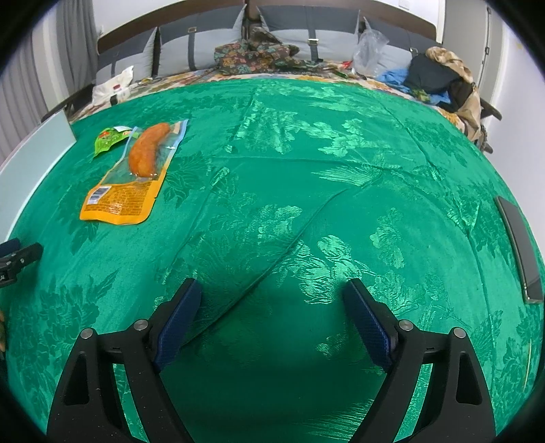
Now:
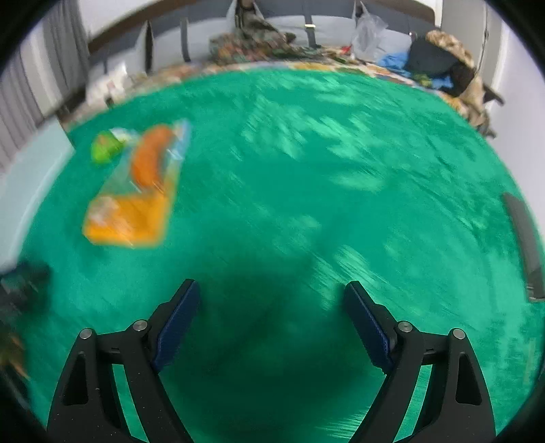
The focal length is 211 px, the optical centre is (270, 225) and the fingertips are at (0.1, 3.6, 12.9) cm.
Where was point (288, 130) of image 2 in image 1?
[281, 130]
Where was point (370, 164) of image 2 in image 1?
[358, 163]
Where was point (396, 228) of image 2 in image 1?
[383, 222]
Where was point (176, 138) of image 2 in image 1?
[175, 135]
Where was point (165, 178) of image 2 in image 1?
[161, 170]
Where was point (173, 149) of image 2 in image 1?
[171, 144]
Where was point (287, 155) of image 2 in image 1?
[278, 152]
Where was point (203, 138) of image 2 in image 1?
[199, 136]
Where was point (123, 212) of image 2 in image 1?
[119, 198]
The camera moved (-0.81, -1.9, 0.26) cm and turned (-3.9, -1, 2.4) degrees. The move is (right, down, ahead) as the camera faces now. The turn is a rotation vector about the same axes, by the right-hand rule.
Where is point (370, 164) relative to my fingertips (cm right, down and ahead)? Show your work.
Match in image 1: (358, 163)
Lens distortion: large, but it mostly cancels out here
Corrected for the turn = (358, 163) rotated by (3.9, 1, -2.4) degrees = (361, 143)
Parallax in y = 143 - 164 = -21 px
Pixels from centre = 143 - 225 = -82 px
Depth = (focal length * move down - pixels from centre * move ahead) / parallax = (211 * (-1.9) - (-82) * 0.26) / (-21) = (-400.9 - (-21.32)) / (-21) = -379.58 / (-21) = 18.1 cm
Right of the camera ~ 9.6 cm
Down from the camera ~ -5.9 cm
Offset = (right, down, depth) - fingertips = (9.6, -5.9, 18.1) - (0.1, 3.6, 12.9) = (9.5, -9.5, 5.2) cm
If I closed now, would that point be between the fingertips? no
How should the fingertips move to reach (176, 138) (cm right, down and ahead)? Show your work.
Match in image 1: (175, 135)
Lens distortion: too large to triangulate
Depth by eye ~ 21.4 cm
Right of the camera ~ -11.0 cm
Down from the camera ~ -10.2 cm
Offset = (right, down, depth) - fingertips = (-11.0, -10.2, 21.4) - (0.1, 3.6, 12.9) = (-11.1, -13.8, 8.5) cm
If I closed now, would that point be between the fingertips? no
